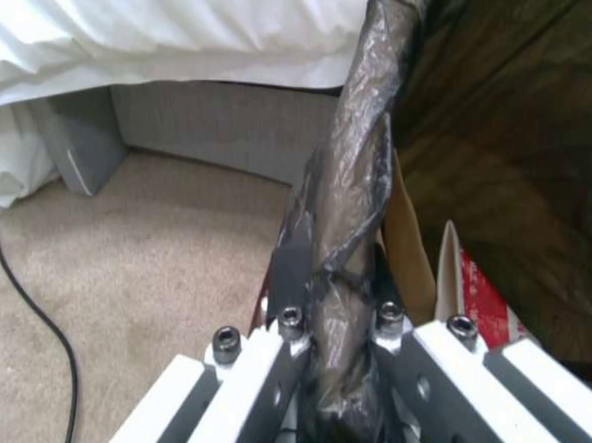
For this image, determine the depth of point 160,89. Measure in cm. Number only.
61.4
how far apart point 186,62 and point 41,290
Measure in cm. Number only.
35.4
Is it the case that point 186,62 is closer to the camera than point 41,290? (Y/N)
Y
Camera distance of point 288,75 in cm? Number only.
42.1
Estimate the camera's range to point 201,15. Measure in cm. Number only.
39.3
In this image, is point 210,272 over 80 centimetres away from the camera? (Y/N)
N
How far away from the viewer does point 85,440 sit in cm? Number only.
38.7
Checking: how far is point 288,75 from point 201,15 in cm? Number only.
11.5
